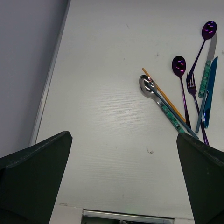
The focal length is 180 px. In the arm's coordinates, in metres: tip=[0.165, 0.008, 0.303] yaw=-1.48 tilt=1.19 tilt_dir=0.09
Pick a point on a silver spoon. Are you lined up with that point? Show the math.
Silver spoon: at (146, 85)
Where the gripper would land if it went straight down: (127, 160)
Gap right in the picture ≈ 0.045 m
Gap up in the picture ≈ 0.182 m
Picture right, in the arm's axes = (cos(yaw), sin(yaw)) = (cos(-1.48), sin(-1.48)) = (0.091, -0.996)
Picture up, in the arm's axes = (-sin(yaw), cos(yaw)) = (0.996, 0.091)
Move = gap right · picture right + gap up · picture up = 0.045 · (0.091, -0.996) + 0.182 · (0.996, 0.091) = (0.185, -0.028) m
New position = tip + move = (0.165, 0.008) + (0.185, -0.028) = (0.350, -0.020) m
Length of the move = √(0.185² + (-0.028)²) = 0.187 m
Lined up (within 0.02 m)? 0.187 ≥ 0.02, so no
